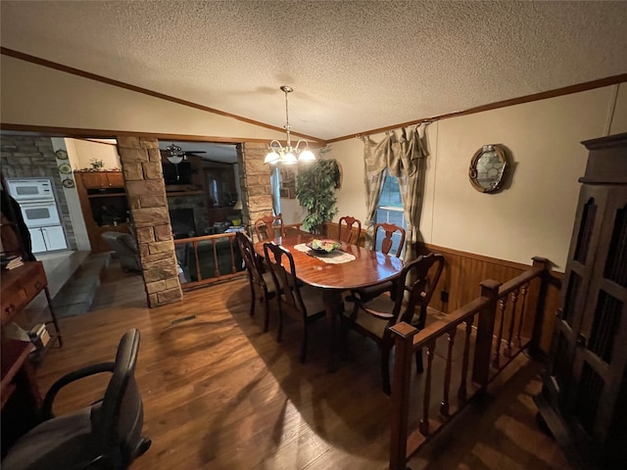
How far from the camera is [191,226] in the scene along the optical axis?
7.25m

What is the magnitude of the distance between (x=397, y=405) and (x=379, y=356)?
3.38 feet

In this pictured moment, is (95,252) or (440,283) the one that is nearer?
(440,283)

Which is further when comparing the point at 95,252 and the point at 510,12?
the point at 95,252

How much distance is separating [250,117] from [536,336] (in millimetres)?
3895

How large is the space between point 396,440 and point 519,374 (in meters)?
1.41

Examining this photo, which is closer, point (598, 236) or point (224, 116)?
point (598, 236)

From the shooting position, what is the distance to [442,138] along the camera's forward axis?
2.64 m

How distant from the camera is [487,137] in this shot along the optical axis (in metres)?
2.30

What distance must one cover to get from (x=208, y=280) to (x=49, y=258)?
3874mm

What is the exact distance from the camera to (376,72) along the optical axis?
6.54 feet

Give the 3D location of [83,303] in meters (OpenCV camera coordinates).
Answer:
(-3.03, 0.90, 3.39)

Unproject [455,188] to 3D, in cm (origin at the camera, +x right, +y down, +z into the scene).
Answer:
(144, -47, 260)

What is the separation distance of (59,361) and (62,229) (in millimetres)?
4476

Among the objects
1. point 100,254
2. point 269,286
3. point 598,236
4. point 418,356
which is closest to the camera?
point 598,236

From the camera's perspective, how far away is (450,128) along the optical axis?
101 inches

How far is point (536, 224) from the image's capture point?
2102 millimetres

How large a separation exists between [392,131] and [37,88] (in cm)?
358

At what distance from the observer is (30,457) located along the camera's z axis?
3.48ft

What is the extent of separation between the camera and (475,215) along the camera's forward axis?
8.14 feet

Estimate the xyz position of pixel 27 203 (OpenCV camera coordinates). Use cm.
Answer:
(-568, -63, 510)

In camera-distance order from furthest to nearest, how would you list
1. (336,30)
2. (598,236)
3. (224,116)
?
(224,116)
(336,30)
(598,236)

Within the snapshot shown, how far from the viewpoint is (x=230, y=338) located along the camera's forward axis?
8.36ft
